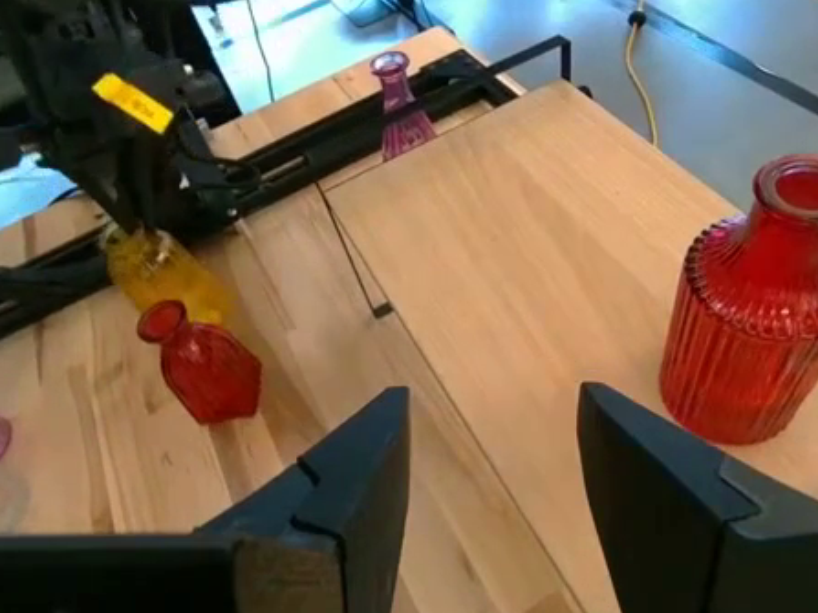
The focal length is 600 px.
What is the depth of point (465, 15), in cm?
248.7
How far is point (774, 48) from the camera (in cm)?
200.0
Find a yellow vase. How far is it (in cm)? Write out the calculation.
Pixel: (158, 271)
Endpoints: (106, 263), (219, 283)
Span in pixels = √((219 - 106)² + (283 - 263)²) = 115 px
Physical span ≈ 9.2 cm
Depth = focal length × physical span / span in pixels = 600 × 9.2 / 115 = 48.0 cm
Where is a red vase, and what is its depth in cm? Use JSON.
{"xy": [771, 295], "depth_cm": 19.7}
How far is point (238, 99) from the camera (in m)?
2.320
